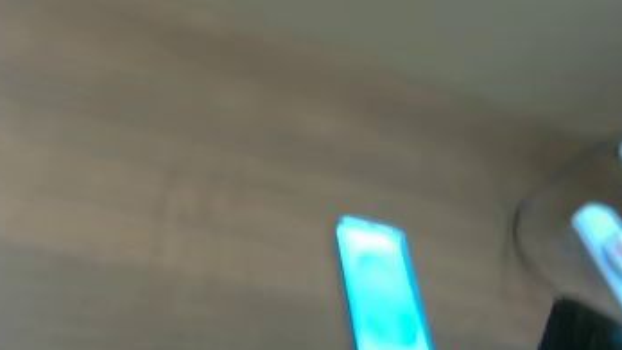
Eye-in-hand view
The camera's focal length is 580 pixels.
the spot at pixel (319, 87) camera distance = 68.1cm
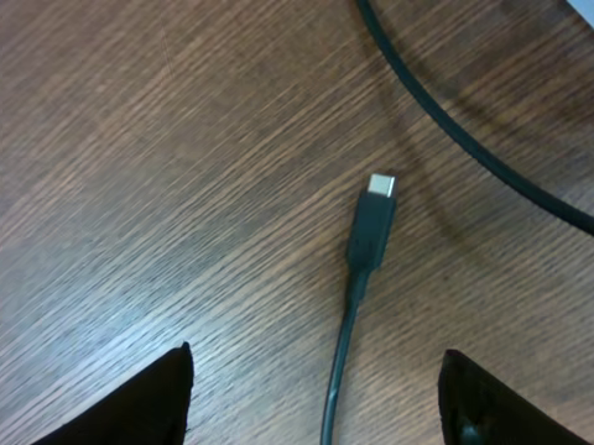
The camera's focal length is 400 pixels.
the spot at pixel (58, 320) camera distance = 15.7cm
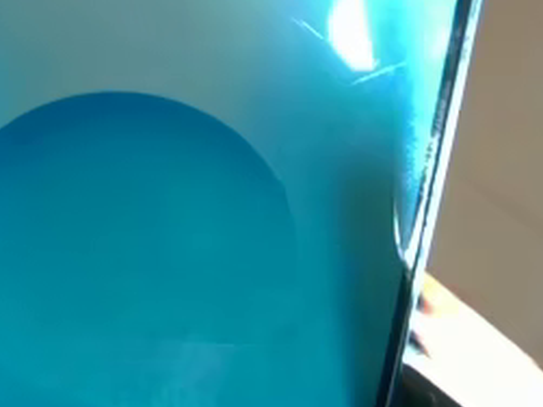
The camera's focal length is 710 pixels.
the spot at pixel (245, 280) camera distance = 8.3cm
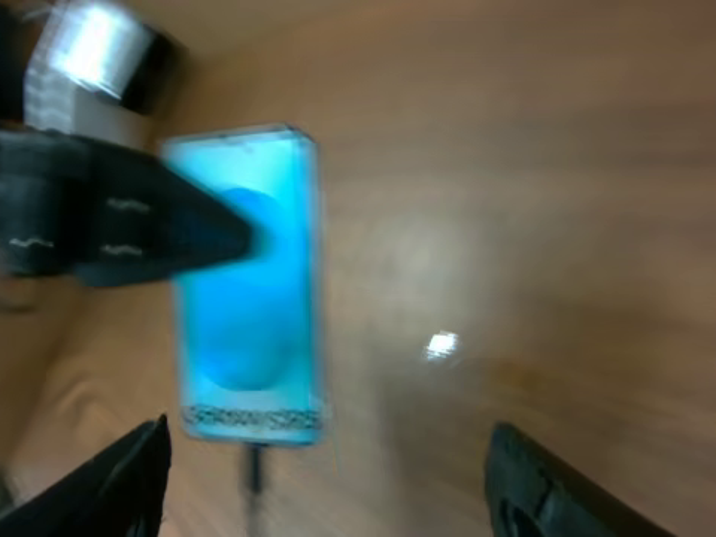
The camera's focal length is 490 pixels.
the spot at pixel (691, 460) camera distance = 25.5cm
